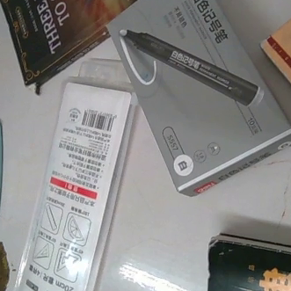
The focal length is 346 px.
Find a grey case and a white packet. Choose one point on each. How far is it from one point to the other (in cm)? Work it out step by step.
Grey case: at (203, 92), depth ≈ 23.0 cm
White packet: at (75, 198), depth ≈ 30.4 cm
Gap in the image plane ≈ 13.2 cm
Depth gap = 30.4 − 23.0 = 7.4 cm
Straight-line distance = √(gap in the image plane² + depth gap²) = √(13.2² + 7.4²) = 15.1 cm
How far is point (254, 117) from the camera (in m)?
0.213
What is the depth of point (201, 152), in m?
0.226
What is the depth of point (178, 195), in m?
0.264
